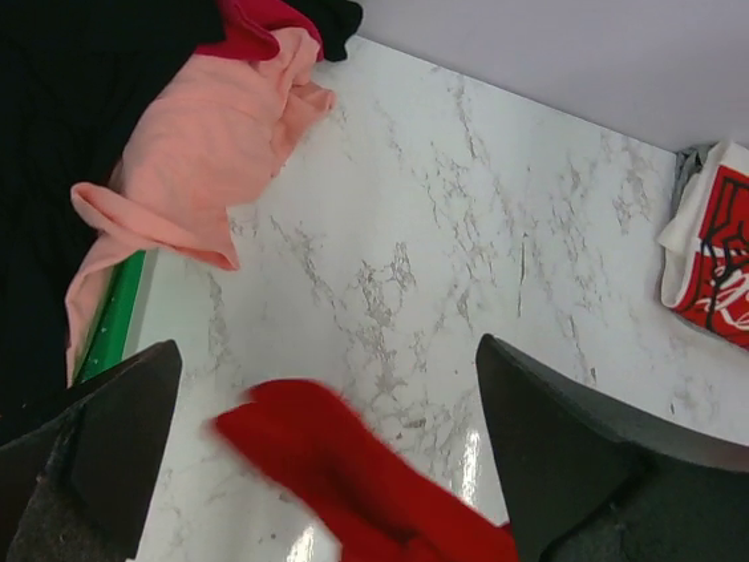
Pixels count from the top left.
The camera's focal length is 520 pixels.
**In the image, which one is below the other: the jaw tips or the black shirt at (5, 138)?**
the jaw tips

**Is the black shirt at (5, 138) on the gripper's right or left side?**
left

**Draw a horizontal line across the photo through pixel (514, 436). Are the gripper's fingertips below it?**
no

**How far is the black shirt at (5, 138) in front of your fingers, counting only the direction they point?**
about 258 millimeters

